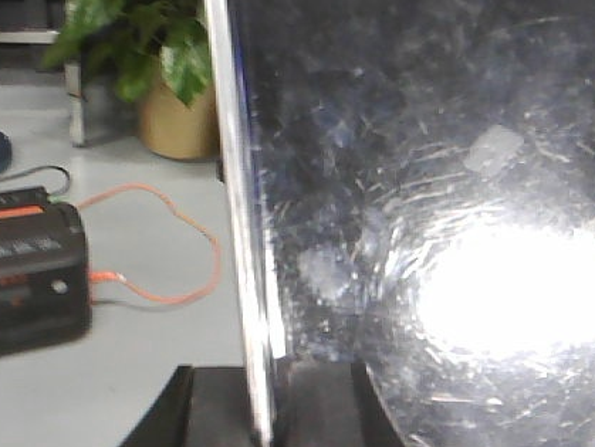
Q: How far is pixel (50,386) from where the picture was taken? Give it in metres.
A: 1.189 metres.
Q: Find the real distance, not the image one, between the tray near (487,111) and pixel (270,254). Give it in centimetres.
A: 6.2 centimetres.
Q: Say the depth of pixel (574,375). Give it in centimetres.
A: 17.4 centimetres.
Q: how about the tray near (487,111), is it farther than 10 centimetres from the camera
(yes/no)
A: Yes.
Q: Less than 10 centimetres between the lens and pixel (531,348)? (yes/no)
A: No.
